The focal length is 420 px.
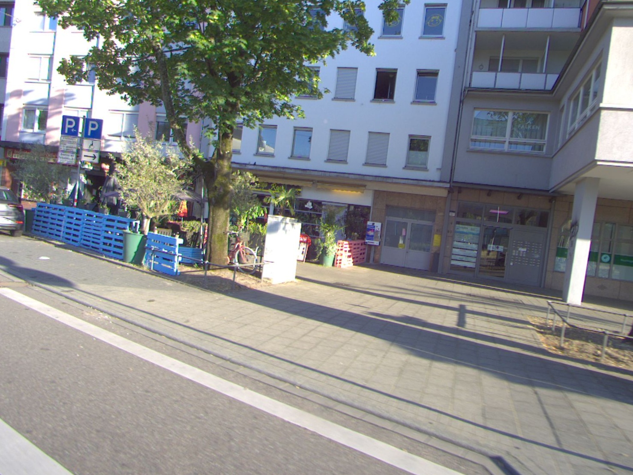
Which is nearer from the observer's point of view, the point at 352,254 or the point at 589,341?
the point at 589,341

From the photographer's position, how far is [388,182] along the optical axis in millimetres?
18689

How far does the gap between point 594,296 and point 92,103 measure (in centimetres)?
2779

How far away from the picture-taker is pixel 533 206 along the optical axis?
17.6 metres

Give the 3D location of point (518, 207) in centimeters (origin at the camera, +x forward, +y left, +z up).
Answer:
(1783, -883, 125)

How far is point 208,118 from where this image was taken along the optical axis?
33.2 ft

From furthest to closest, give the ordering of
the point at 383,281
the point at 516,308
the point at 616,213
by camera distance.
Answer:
the point at 616,213, the point at 383,281, the point at 516,308

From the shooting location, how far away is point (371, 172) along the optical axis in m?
20.1

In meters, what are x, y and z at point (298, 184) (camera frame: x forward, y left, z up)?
(20.86, 0.81, 2.51)

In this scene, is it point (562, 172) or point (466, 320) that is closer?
point (466, 320)

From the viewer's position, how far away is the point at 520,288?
1638 centimetres

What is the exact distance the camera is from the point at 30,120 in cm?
2797

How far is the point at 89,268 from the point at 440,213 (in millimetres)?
14168

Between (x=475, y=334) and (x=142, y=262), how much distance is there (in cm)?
782

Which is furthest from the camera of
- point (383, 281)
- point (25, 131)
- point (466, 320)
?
point (25, 131)

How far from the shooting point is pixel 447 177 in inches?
737

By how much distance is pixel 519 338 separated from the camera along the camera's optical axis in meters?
7.19

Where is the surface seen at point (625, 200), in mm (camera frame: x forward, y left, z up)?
(16285, -12593, 1438)

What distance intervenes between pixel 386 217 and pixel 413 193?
1.74m

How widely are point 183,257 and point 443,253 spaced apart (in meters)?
11.8

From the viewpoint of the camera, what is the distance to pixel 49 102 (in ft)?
88.0

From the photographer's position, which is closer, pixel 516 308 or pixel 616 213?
pixel 516 308

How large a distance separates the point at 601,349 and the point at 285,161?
16936 millimetres
